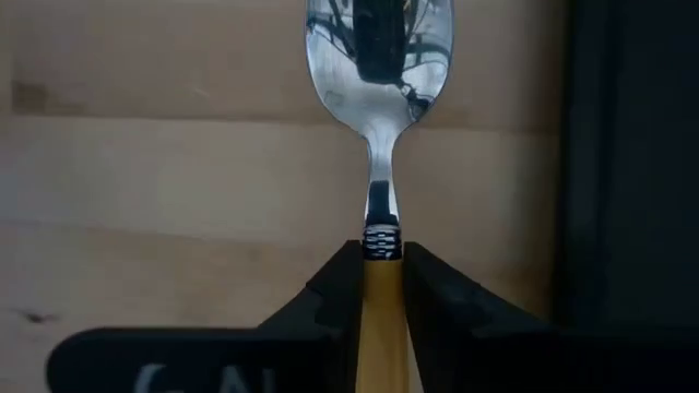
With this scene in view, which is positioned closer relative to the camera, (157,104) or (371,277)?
(371,277)

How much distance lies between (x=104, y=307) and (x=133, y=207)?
0.05 metres

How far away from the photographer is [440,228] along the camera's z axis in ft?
0.44

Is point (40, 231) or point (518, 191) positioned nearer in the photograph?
point (518, 191)

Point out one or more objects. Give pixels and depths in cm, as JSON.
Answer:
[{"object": "spoon", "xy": [378, 66], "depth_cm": 10.3}]

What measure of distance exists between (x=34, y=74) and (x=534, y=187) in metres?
0.22

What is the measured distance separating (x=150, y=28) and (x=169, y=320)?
4.98 inches

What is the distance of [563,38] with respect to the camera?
124 mm

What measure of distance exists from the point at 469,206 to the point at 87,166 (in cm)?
16.6

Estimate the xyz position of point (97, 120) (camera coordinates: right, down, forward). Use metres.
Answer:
(-0.113, -0.035, 0.155)

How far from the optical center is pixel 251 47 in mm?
142

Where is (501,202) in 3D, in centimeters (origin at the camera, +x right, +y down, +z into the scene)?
(5.5, 0.1, 13.0)

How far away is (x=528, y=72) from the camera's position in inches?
4.96

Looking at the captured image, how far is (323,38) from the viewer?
10.4 centimetres

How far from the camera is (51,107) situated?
6.24 inches

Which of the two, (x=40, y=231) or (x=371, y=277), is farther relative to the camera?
(x=40, y=231)

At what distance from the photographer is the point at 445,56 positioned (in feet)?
0.34

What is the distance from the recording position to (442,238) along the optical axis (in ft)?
0.44
